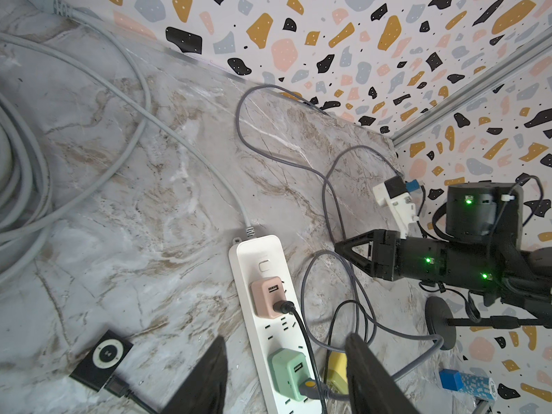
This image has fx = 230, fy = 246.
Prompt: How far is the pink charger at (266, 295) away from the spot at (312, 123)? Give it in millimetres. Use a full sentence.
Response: In the real scene, the pink charger at (266, 295) and the spot at (312, 123) are separated by 401 millimetres, point to point.

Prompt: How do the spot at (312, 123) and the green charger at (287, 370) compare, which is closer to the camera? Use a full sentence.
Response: Measured from the camera, the closer of the spot at (312, 123) and the green charger at (287, 370) is the green charger at (287, 370).

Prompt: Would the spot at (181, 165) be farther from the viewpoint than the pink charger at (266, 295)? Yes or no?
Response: Yes.

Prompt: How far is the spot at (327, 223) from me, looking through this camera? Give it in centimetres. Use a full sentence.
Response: The camera is separated from the spot at (327, 223) by 45.0 centimetres.

